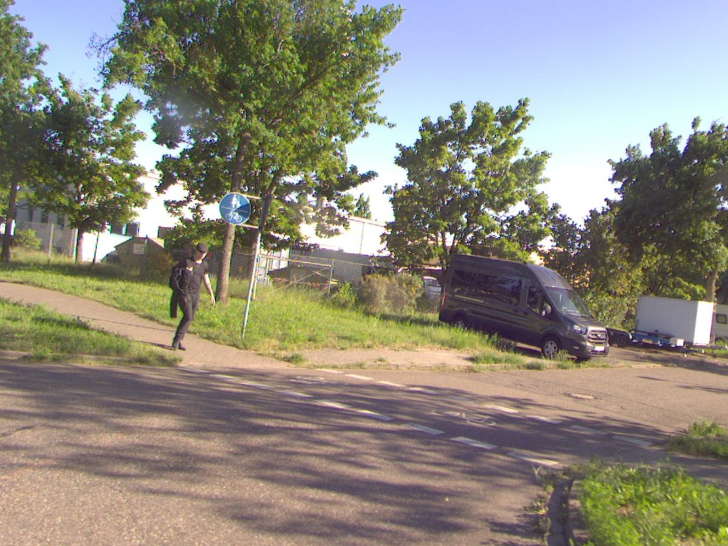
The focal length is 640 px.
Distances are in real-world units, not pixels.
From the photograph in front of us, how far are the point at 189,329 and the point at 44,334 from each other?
2.12m

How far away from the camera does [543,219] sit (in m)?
28.0

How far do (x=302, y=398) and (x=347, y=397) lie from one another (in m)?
0.72

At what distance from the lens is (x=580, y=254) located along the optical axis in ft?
120

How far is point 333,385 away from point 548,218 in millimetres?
20279

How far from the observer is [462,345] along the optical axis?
17.1 m

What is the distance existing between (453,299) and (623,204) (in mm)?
17001

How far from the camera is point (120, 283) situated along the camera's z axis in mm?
22707

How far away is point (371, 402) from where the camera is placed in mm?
8792

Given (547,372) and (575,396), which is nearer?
(575,396)

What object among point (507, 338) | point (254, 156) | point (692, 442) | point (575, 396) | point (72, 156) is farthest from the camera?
point (72, 156)

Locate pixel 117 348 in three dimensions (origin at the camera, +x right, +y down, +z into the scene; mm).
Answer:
(-3636, 1103, 10328)

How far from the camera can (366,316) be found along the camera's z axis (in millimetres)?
20775

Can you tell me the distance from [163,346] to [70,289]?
702cm

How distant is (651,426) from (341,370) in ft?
18.4

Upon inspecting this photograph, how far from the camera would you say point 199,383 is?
898 cm

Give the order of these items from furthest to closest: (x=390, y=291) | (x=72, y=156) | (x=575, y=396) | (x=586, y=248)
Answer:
1. (x=586, y=248)
2. (x=72, y=156)
3. (x=390, y=291)
4. (x=575, y=396)

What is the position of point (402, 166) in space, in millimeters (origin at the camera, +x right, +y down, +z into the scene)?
(1708, -4435, 28172)

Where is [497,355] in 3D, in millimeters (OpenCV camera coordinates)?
(3266, 1955, 15459)

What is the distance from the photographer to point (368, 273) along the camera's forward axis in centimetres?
2467

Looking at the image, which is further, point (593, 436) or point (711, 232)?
point (711, 232)

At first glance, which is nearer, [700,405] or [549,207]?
[700,405]

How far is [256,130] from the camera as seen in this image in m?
15.8
